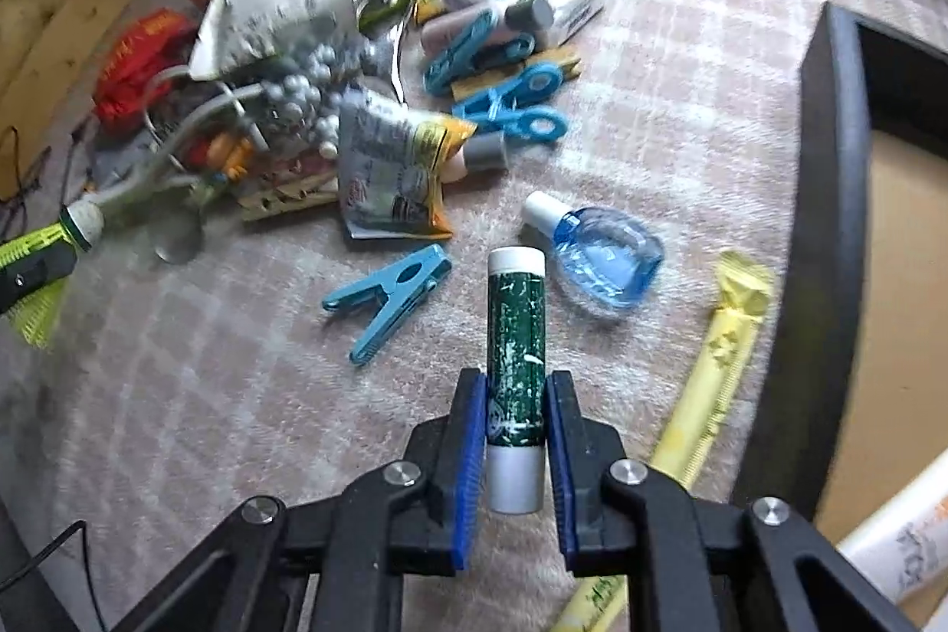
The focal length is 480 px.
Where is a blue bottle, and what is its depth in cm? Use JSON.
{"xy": [606, 248], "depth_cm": 16.7}
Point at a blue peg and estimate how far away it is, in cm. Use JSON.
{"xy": [391, 304], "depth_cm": 16.9}
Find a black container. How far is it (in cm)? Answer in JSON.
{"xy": [831, 240], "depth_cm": 12.4}
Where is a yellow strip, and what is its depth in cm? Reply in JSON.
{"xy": [712, 362], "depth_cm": 14.7}
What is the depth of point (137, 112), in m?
0.232
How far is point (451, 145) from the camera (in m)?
0.165
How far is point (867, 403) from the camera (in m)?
0.135
